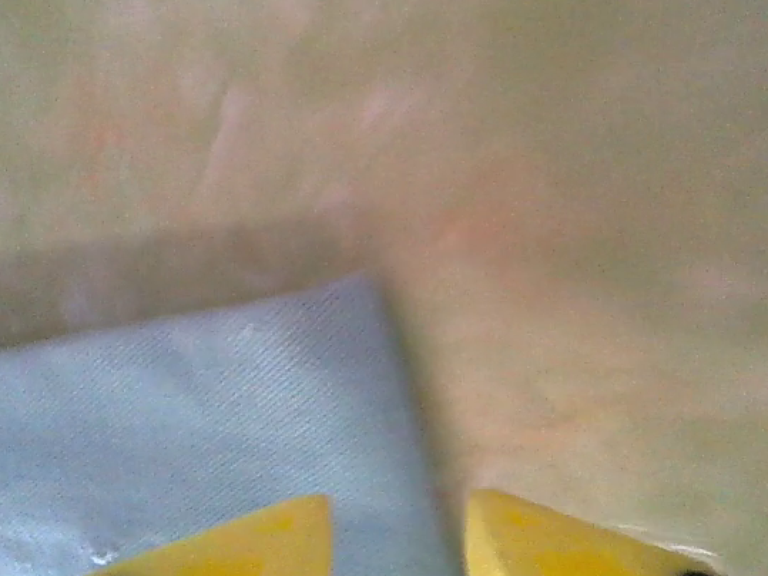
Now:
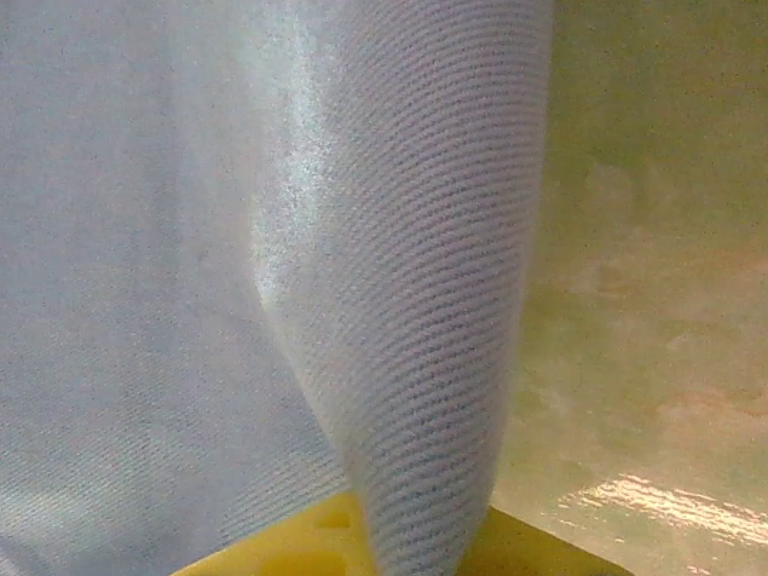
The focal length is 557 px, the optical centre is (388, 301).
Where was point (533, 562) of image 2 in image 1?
on the gripper
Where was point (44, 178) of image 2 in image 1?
out of view
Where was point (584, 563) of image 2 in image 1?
on the gripper
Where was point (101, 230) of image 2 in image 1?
out of view
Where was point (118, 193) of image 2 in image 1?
out of view
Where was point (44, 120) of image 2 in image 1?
out of view
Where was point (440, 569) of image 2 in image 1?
on the gripper
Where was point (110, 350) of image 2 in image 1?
out of view
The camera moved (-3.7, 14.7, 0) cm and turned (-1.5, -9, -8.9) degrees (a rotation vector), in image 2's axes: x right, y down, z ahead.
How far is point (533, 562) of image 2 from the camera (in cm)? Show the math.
Same point in image 1: it moves with the camera, so can't triangulate
Depth ≈ 6.9 cm
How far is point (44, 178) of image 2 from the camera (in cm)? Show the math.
Same point in image 1: out of view, so can't triangulate
Depth ≈ 21.1 cm
